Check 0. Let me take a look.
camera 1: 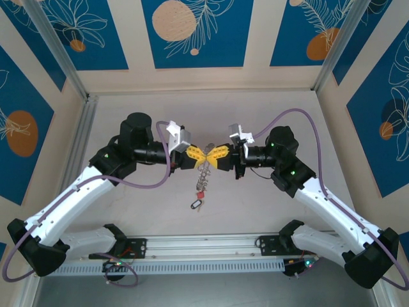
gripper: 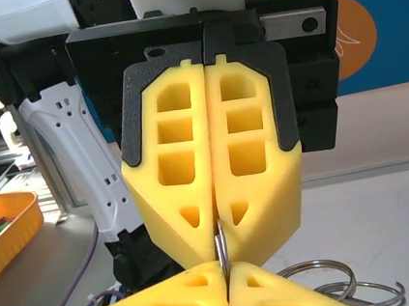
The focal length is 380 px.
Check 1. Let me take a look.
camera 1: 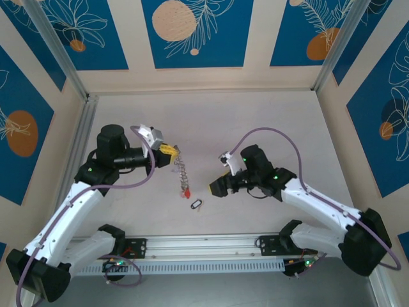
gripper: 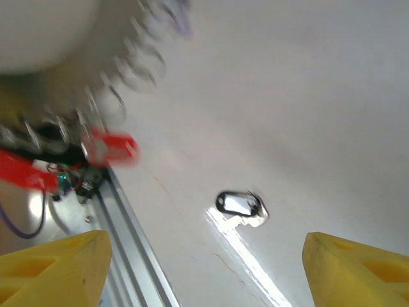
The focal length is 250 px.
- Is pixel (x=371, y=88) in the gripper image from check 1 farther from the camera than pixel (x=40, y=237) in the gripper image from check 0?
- No
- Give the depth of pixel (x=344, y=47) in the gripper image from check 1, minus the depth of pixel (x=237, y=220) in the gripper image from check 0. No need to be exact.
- 13 centimeters
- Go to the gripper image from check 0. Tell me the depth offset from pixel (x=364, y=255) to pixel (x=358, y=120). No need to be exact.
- 21 centimeters
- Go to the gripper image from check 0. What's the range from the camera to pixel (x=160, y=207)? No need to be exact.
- 10 centimeters
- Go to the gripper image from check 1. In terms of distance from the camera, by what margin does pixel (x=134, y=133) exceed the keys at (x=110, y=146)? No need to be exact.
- 22 centimeters
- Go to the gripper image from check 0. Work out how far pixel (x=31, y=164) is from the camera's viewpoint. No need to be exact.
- 107 centimeters
